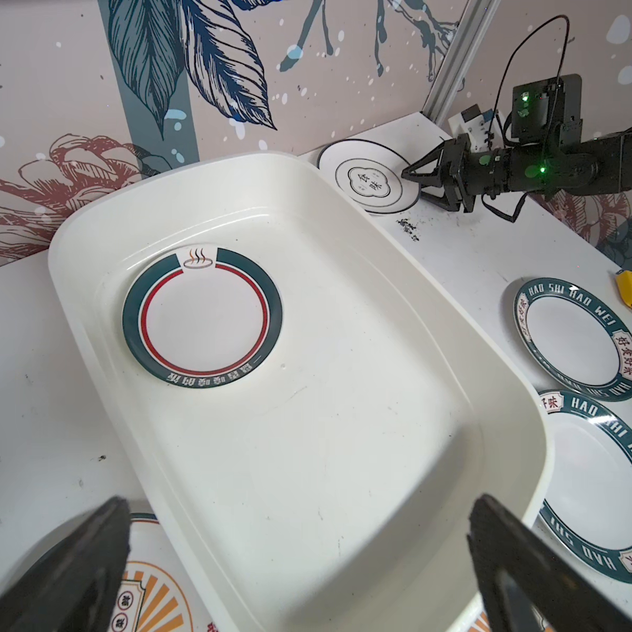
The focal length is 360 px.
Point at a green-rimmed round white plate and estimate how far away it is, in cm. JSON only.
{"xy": [608, 510], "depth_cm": 38.4}
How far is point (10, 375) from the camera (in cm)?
35.6
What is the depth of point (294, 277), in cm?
47.0
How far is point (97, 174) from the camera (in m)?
0.44
